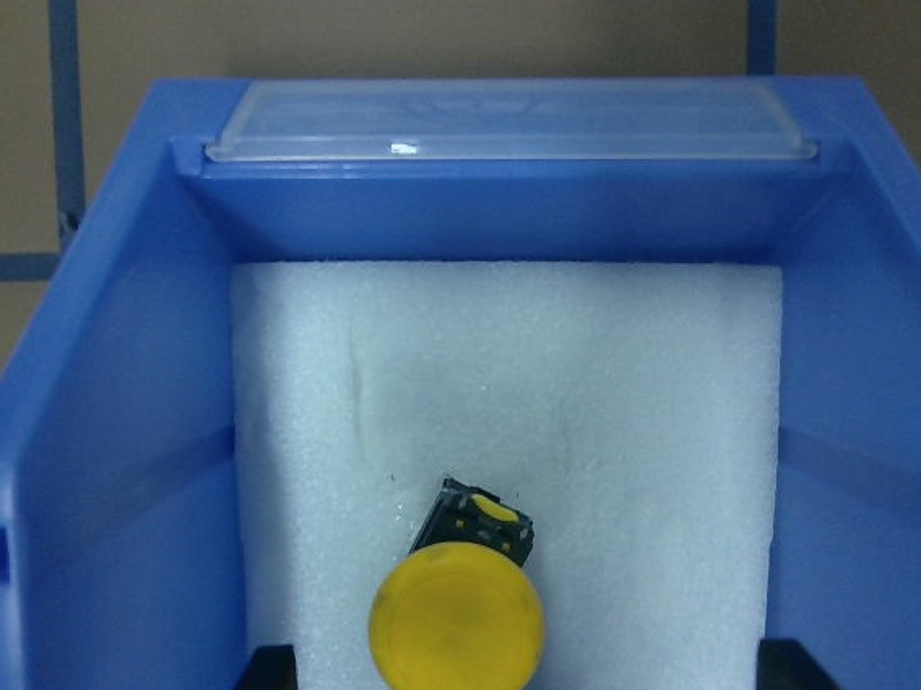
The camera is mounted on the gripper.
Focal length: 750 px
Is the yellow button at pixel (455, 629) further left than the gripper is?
Yes.
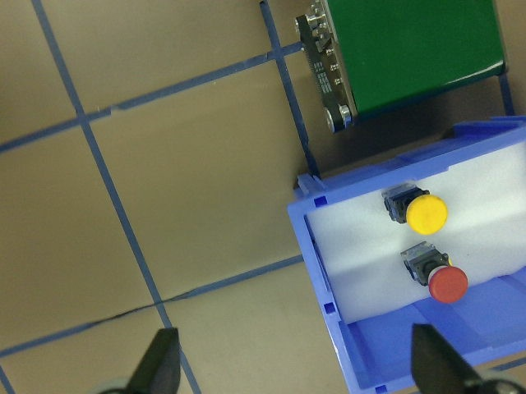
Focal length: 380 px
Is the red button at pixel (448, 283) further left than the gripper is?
No.
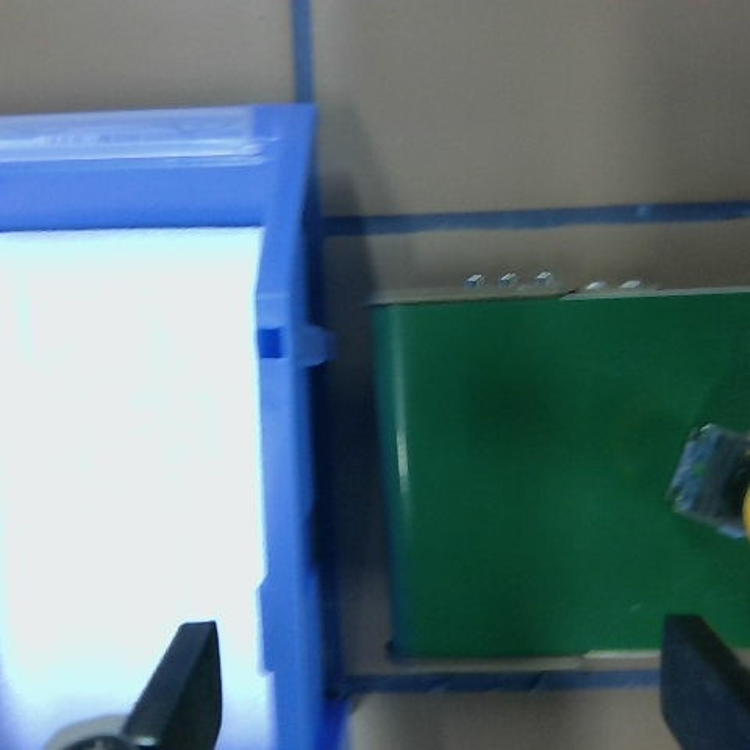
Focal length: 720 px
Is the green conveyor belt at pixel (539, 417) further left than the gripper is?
No.
